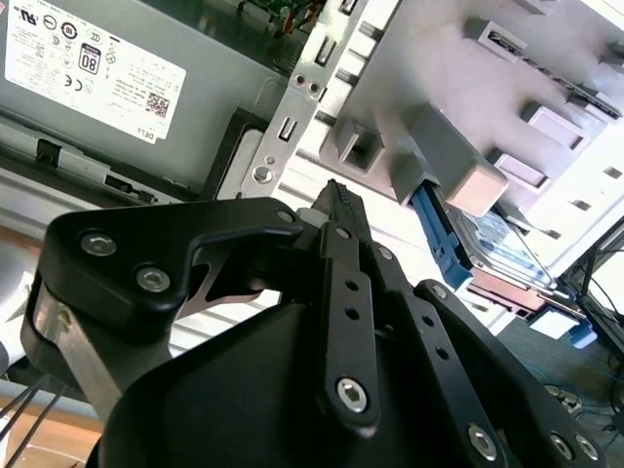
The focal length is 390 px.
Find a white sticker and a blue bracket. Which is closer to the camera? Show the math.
White sticker: pixel (61, 58), depth ~ 17.7 cm
Blue bracket: pixel (443, 243), depth ~ 26.7 cm
Compare the depths: 17.7 < 26.7
Closer to the camera: white sticker
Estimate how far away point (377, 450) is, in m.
0.063
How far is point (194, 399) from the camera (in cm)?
5.9
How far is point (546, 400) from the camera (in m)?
0.087
